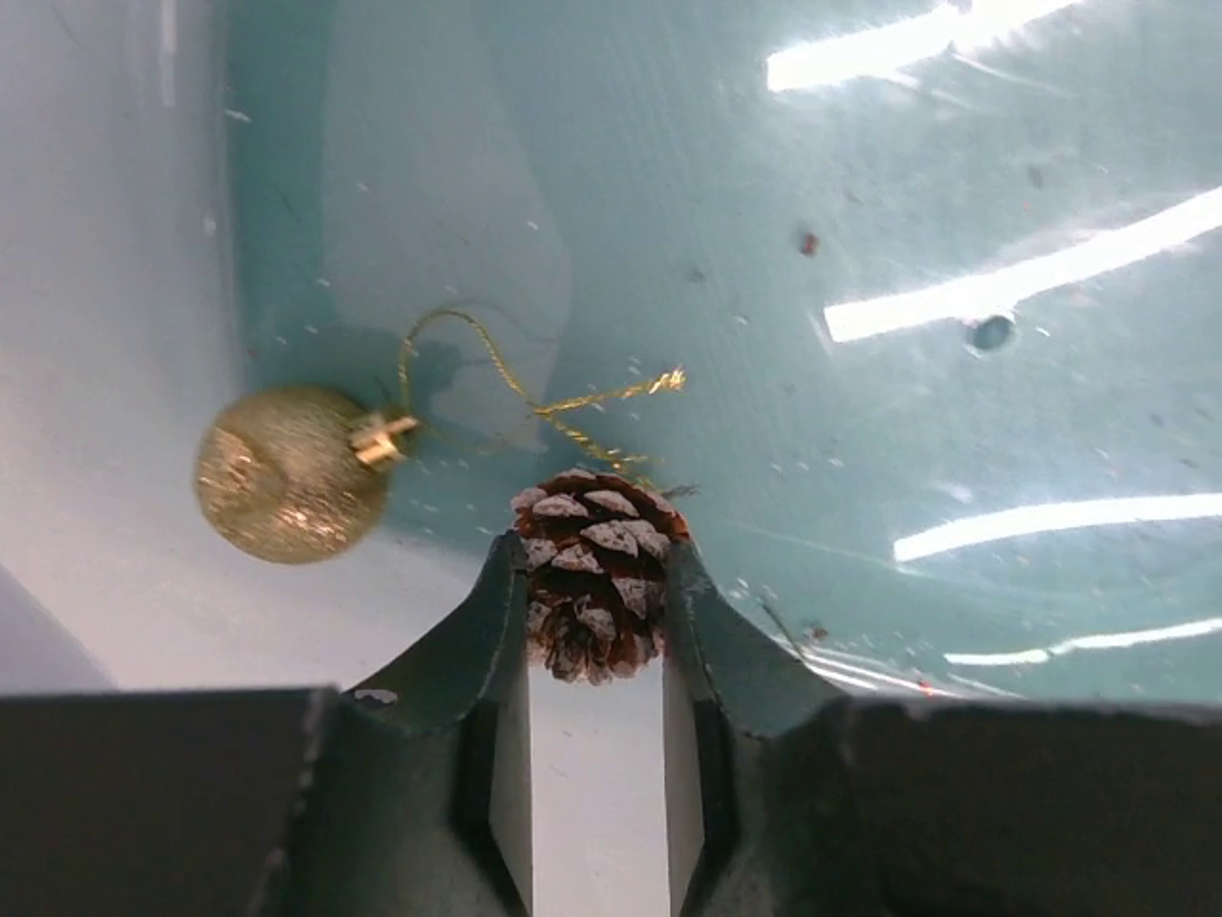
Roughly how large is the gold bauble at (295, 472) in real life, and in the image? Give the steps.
Actual size: about 3.8 cm
Edges: (204, 439), (385, 506)
Size in pixels = sqrt((385 - 204)^2 + (506 - 439)^2) = 193 px
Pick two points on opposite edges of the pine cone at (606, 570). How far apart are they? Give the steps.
Actual size: about 3.9 cm
Edges: (595, 472), (618, 677)
Size in pixels = sqrt((618 - 595)^2 + (677 - 472)^2) = 206 px
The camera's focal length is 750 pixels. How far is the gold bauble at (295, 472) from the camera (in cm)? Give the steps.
Depth = focal length * actual size / size in pixels = 750 * 3.8 / 193 = 14.8 cm
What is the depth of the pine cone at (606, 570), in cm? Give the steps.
Depth = focal length * actual size / size in pixels = 750 * 3.9 / 206 = 14.2 cm
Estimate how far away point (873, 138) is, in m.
0.127
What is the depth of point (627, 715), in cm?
21.7
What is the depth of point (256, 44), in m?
0.128
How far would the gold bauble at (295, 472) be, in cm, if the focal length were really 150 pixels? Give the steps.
Depth = focal length * actual size / size in pixels = 150 * 3.8 / 193 = 3.0 cm
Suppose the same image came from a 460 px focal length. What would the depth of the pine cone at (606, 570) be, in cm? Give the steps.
Depth = focal length * actual size / size in pixels = 460 * 3.9 / 206 = 8.7 cm
